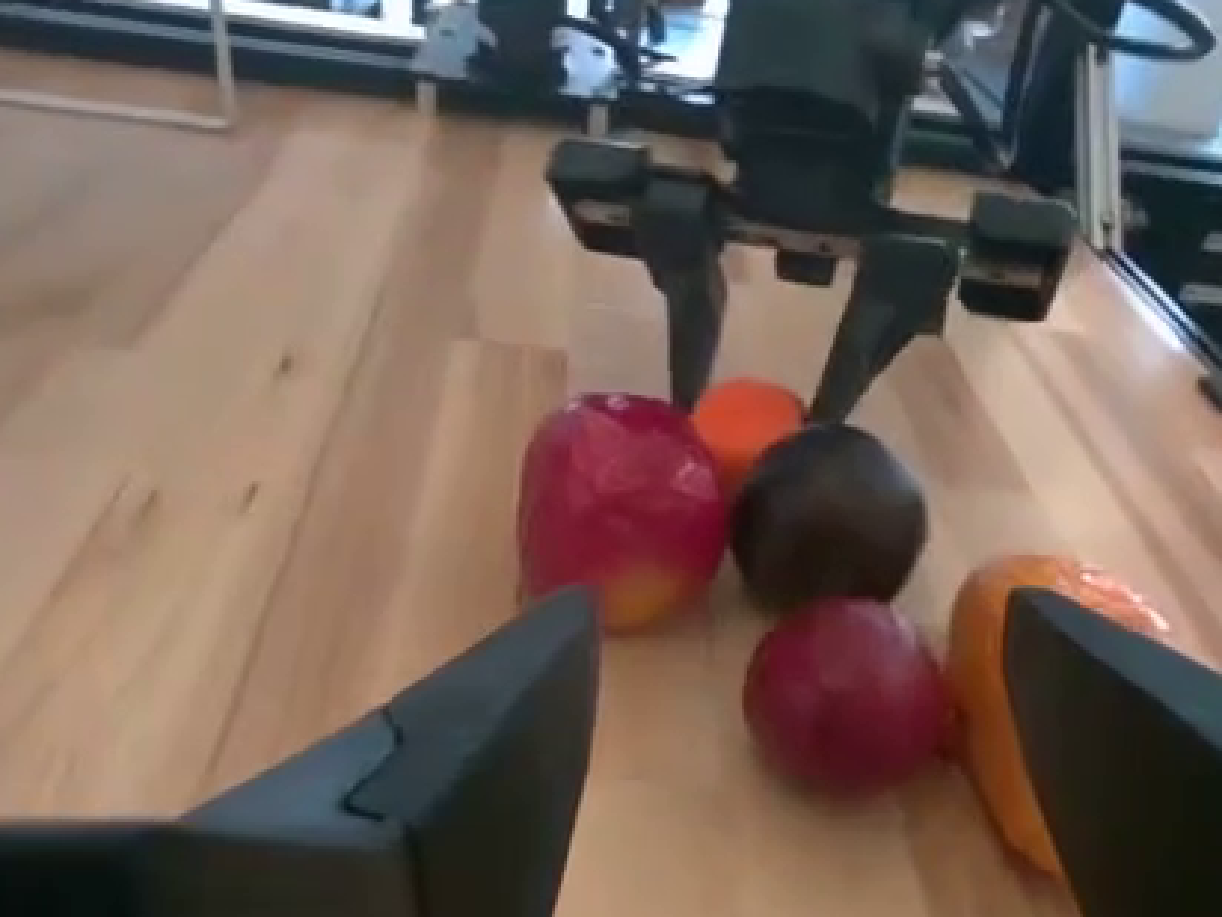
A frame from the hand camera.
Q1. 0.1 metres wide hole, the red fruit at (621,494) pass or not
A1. Yes.

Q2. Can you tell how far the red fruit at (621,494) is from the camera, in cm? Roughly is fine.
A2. Around 25 centimetres.

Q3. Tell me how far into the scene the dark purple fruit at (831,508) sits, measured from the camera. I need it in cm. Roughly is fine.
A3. Around 26 centimetres.

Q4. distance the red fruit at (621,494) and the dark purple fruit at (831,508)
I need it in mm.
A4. Around 57 millimetres.

